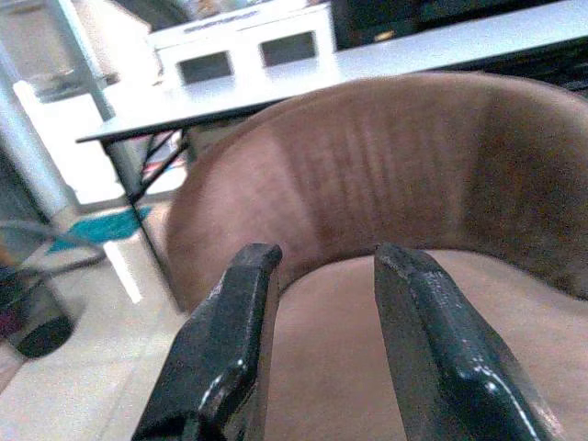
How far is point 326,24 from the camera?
136.2 centimetres

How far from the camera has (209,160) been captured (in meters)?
0.75

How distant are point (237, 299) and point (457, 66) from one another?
38.03 inches

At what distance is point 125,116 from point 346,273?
87.2cm

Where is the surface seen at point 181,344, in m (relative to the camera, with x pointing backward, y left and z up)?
(-0.063, 0.020, -0.021)

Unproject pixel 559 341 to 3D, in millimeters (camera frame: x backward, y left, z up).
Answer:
(-566, -403, -184)

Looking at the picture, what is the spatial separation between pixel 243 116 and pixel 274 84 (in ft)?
0.67

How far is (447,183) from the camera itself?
761 millimetres

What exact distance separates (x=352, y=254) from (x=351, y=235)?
0.05m

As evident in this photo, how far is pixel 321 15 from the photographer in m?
1.35

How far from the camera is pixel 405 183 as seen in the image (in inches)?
30.81

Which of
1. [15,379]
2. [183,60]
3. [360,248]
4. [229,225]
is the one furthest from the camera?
[183,60]

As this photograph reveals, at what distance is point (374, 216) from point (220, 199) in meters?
0.33

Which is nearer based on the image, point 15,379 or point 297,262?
point 297,262

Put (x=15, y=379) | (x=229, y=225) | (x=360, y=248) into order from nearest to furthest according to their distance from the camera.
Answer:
(x=229, y=225)
(x=360, y=248)
(x=15, y=379)

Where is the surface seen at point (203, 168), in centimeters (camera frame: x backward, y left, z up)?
(-73.5, 18.5, 10.4)

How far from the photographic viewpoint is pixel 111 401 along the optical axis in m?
1.08

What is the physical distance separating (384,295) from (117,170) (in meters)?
1.14

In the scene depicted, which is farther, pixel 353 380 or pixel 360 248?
pixel 360 248

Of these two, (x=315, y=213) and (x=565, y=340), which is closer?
(x=565, y=340)

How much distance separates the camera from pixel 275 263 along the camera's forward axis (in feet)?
0.28

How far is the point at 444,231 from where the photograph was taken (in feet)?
2.62

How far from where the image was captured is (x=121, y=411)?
3.443ft
